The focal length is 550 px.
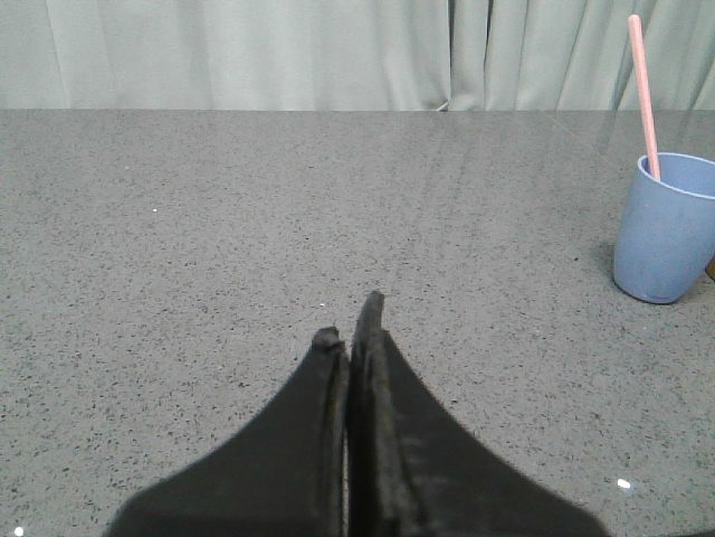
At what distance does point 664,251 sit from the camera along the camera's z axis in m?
0.418

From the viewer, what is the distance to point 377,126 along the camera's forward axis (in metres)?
0.757

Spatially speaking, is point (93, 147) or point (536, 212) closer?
point (536, 212)

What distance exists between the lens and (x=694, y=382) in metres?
0.380

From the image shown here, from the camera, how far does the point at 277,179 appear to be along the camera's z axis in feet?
1.989

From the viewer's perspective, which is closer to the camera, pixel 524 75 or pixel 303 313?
pixel 303 313

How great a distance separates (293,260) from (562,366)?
23.1cm

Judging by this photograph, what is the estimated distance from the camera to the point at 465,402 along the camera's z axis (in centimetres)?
35.3

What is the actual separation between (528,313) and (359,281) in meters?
0.138

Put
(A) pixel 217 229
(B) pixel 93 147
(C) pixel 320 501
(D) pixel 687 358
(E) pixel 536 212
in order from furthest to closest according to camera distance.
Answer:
(B) pixel 93 147 → (E) pixel 536 212 → (A) pixel 217 229 → (D) pixel 687 358 → (C) pixel 320 501

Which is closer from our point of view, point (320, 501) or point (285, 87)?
point (320, 501)

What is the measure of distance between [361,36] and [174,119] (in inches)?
10.88

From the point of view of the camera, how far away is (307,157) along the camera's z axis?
2.173 feet

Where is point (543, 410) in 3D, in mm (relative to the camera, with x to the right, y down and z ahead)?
(118, 106, 352)

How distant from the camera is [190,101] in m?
0.767

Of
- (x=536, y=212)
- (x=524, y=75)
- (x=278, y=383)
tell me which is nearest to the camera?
(x=278, y=383)

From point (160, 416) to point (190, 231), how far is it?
213 millimetres

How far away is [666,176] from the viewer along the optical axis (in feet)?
1.473

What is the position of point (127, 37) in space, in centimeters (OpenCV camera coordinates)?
(-29.4, -26.3, 70.5)

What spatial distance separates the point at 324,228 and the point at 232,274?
10.8cm

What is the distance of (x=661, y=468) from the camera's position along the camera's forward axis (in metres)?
0.321

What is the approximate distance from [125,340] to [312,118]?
0.469m

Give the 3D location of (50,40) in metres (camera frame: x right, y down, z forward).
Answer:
(-0.388, -0.255, 0.696)
